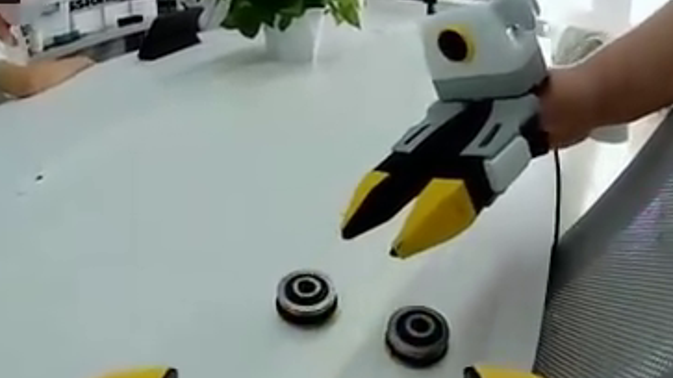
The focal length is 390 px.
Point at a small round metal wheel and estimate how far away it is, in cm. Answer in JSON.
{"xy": [308, 299], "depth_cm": 26.3}
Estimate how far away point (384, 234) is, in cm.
35.4
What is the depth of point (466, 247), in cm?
34.0
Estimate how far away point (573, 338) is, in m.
0.251
